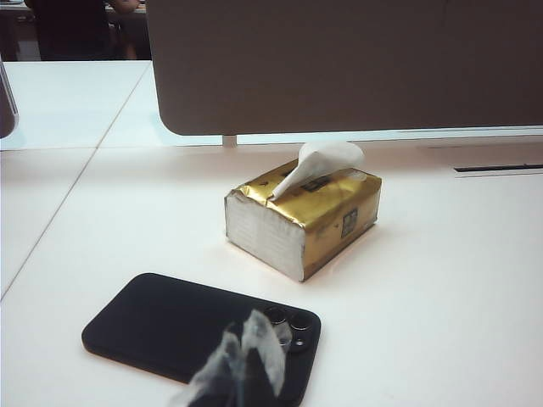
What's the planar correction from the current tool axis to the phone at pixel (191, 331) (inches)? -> The gripper should go 2.1 inches to the left and 5.3 inches down.
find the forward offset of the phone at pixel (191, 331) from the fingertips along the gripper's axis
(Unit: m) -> Close to 0.132 meters.
